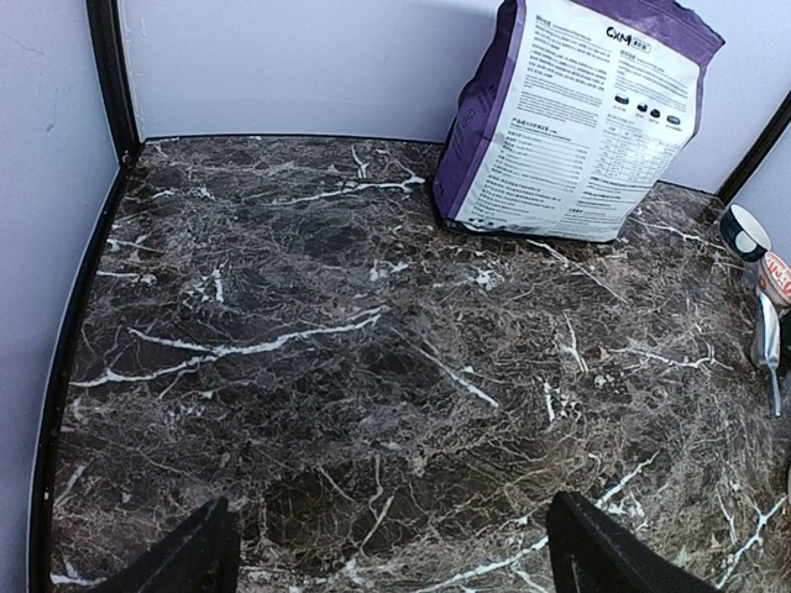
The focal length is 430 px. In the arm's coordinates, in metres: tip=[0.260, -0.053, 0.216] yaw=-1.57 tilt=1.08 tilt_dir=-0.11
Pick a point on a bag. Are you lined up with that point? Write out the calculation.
Bag: pixel (581, 99)
Going straight down, the gripper lands at: (331, 557)
Error right in the image ≈ 0.185 m
Error up in the image ≈ 0.334 m
Image right, in the arm's axes = (cos(yaw), sin(yaw)) = (cos(-1.57), sin(-1.57)) = (0.001, -1.000)
Image up, in the arm's axes = (-sin(yaw), cos(yaw)) = (1.000, 0.001)
Move = error right × image right + error up × image up = 0.185 × (0.001, -1.000) + 0.334 × (1.000, 0.001) = (0.334, -0.185) m
New position = tip + move = (0.260, -0.053) + (0.334, -0.185) = (0.594, -0.238) m
Distance to move = √(0.334² + (-0.185)²) = 0.382 m
Lined up (within 0.02 m)? 0.382 ≥ 0.02, so no
